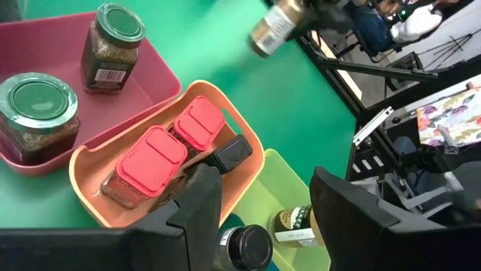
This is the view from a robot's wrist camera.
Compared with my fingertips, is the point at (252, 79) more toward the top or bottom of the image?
top
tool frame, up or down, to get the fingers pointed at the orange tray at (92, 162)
down
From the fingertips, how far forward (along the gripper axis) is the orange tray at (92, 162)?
12.8 cm
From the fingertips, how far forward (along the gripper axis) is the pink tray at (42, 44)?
17.5 cm
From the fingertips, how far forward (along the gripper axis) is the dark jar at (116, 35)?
15.2 cm
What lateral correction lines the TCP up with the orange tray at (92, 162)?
16.5 cm to the left
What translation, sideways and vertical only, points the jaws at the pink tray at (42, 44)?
22.2 cm to the left, 6.2 cm up
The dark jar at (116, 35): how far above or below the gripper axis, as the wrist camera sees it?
6.9 cm up
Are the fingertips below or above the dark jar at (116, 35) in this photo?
below
